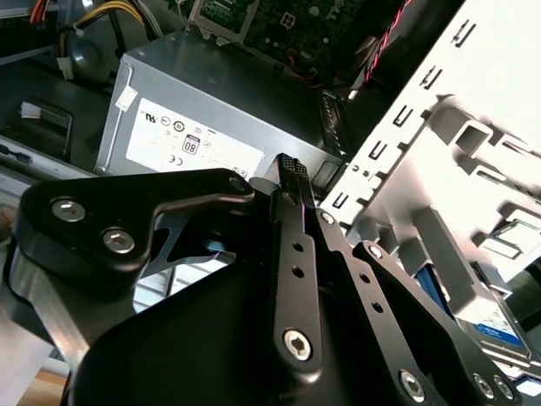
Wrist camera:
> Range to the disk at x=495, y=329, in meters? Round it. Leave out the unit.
0.35
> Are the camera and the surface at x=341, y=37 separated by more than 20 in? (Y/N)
N
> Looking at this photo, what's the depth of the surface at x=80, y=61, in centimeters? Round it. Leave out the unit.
33
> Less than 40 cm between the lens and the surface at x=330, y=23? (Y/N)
Y
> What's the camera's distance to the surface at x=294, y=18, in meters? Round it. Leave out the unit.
0.28
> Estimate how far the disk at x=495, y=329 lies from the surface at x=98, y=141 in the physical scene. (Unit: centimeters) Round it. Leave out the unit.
42
